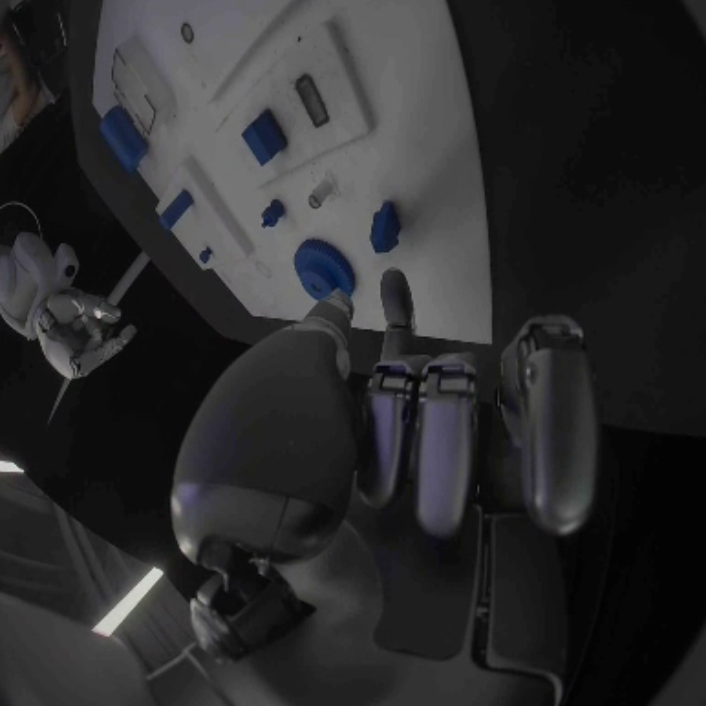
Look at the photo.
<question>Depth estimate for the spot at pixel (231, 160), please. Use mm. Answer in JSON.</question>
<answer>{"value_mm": 158}</answer>
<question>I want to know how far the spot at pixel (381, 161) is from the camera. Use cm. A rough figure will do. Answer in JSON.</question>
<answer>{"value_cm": 12}</answer>
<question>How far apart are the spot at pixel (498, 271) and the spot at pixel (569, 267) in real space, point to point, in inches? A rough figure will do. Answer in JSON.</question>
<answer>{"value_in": 2}</answer>
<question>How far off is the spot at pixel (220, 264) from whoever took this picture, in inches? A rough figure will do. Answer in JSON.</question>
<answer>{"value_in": 11}</answer>
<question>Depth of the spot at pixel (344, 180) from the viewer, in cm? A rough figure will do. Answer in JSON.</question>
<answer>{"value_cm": 14}</answer>
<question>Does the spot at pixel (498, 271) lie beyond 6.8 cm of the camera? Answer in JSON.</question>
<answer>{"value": true}</answer>
